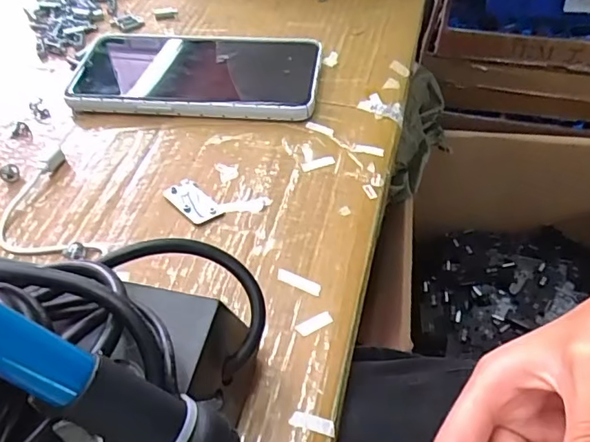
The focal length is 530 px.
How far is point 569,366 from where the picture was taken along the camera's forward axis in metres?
0.20

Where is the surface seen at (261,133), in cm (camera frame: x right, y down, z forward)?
(-2.1, -5.5, 33.5)

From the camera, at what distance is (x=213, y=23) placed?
1.375ft

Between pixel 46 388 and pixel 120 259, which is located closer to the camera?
pixel 46 388

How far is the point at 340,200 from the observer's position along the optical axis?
0.975 feet

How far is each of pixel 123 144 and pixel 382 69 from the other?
0.18 m

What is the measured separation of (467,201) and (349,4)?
2.100 ft

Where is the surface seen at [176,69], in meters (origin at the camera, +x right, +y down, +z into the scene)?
(-0.079, -0.102, 0.359)

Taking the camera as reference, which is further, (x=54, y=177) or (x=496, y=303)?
(x=496, y=303)

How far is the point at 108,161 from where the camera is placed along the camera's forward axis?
12.73 inches

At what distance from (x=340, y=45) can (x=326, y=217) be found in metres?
0.16

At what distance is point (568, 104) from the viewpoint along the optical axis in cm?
88.6

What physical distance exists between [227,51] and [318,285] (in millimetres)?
195

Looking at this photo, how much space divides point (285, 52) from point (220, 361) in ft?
0.79

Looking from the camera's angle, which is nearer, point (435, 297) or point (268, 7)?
point (268, 7)

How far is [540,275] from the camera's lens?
0.87 meters

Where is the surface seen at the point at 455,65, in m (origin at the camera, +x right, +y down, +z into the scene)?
(0.267, -0.259, 0.890)

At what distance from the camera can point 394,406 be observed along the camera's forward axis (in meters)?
0.40

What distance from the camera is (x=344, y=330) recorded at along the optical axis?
0.810 feet

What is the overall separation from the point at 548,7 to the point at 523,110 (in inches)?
6.59

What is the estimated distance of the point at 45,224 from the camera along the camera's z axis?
29.5cm

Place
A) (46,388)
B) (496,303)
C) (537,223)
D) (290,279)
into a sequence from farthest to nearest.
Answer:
(537,223) → (496,303) → (290,279) → (46,388)

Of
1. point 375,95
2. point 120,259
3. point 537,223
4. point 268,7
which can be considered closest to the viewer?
point 120,259
